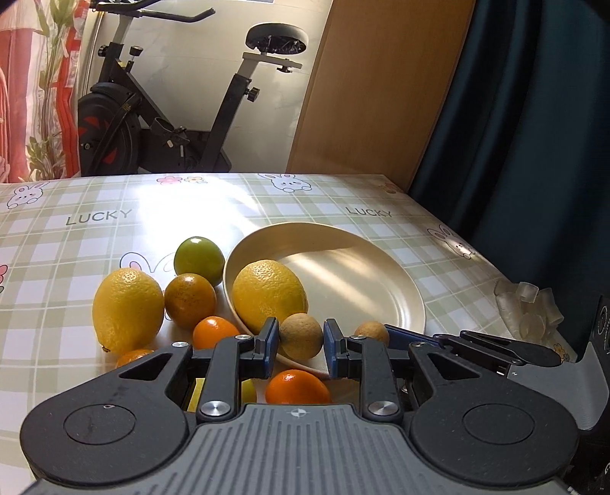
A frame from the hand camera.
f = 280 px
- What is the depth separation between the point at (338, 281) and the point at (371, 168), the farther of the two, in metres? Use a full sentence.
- The point at (371, 168) is more remote from the camera than the point at (338, 281) by 0.358 metres.
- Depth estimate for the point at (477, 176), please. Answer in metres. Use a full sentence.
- Relative to the camera, the point at (477, 176) sits at a depth of 0.506 metres.
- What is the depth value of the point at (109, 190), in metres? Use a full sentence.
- In this image, the depth of the point at (109, 190) is roughly 0.337 metres.
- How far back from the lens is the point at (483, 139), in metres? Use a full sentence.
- In this image, the depth of the point at (483, 139) is roughly 0.477 metres.
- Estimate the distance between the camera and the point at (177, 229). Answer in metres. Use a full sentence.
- In camera coordinates, the point at (177, 229) has a depth of 0.306 metres.
